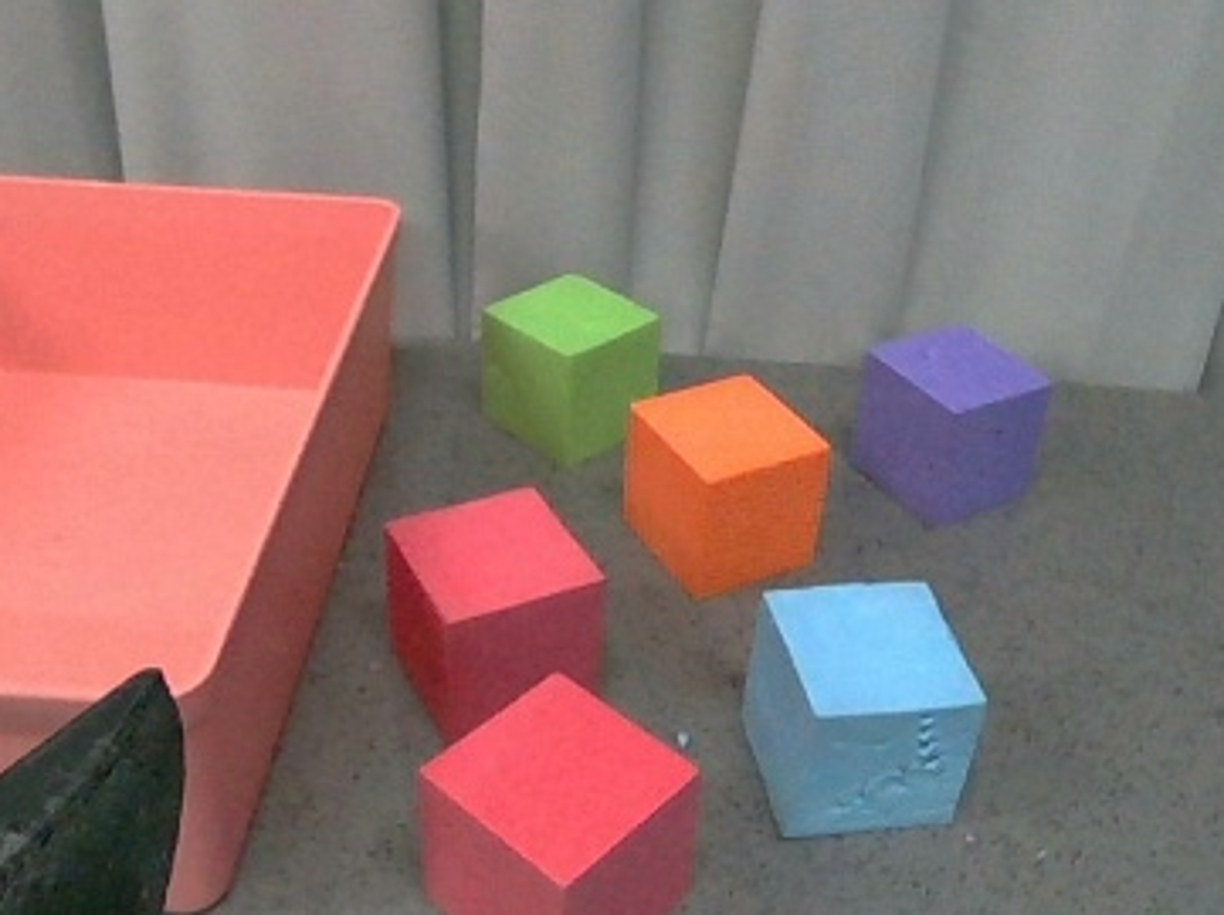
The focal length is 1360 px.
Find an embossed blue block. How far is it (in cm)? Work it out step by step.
Position in the image: (866, 703)
Opposite edges: (852, 583), (875, 829)
Apparent size = sqrt((875 - 852)^2 + (829 - 583)^2) = 247 px
True size: about 8.2 cm
Depth = focal length * true size / apparent size = 1360 * 8.2 / 247 = 45.1 cm
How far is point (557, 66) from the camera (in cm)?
63.0
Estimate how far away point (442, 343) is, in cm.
72.5
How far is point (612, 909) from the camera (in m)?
0.39
